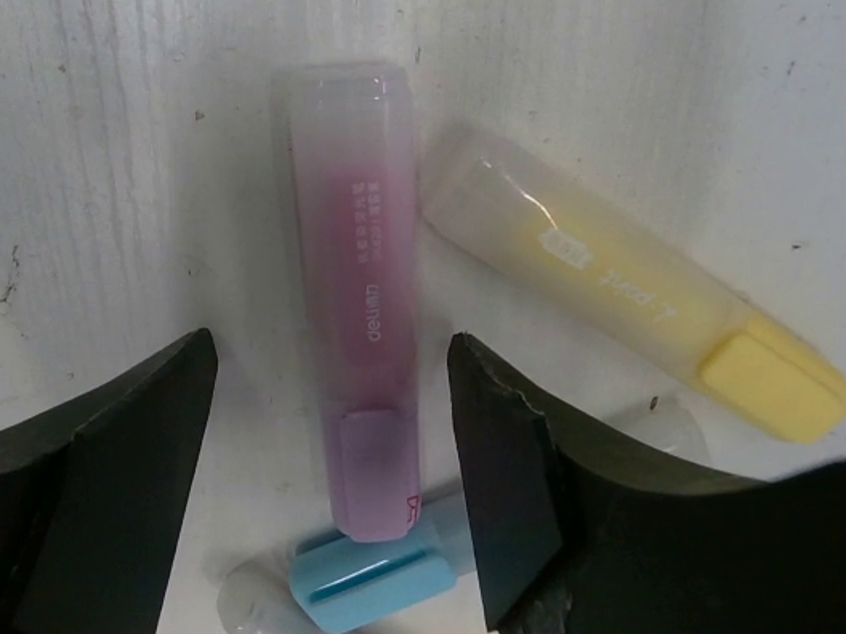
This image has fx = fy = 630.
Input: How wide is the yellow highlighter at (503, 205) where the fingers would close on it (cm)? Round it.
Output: 2cm or so.
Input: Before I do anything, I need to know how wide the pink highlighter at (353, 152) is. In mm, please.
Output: Close to 24mm.
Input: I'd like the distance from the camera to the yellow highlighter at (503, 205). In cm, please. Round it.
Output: Somewhere near 13cm.
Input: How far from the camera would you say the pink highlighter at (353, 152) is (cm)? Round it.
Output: Depth: 12cm.
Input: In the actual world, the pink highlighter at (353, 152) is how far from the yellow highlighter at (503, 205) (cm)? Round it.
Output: Best guess: 3cm.
